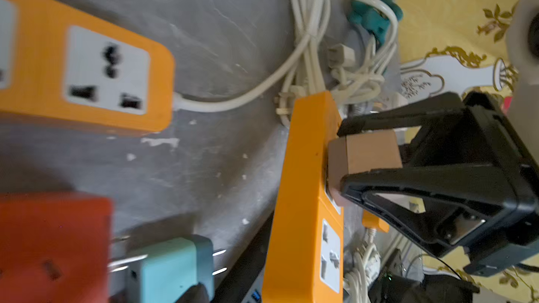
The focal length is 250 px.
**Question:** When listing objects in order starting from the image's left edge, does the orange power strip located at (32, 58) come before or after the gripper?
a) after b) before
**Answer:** b) before

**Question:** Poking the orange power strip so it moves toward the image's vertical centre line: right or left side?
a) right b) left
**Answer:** b) left

